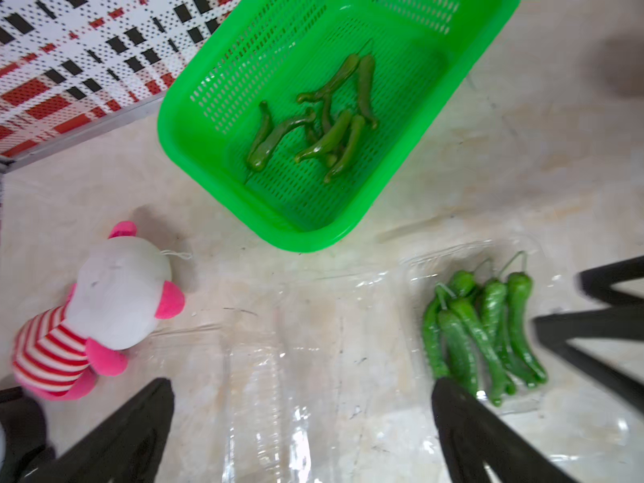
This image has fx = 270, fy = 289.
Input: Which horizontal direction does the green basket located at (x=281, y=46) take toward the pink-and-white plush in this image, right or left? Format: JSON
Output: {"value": "left"}
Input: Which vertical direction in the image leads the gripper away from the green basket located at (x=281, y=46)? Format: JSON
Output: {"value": "down"}
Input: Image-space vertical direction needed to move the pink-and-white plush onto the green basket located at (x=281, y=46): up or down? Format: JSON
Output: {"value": "up"}
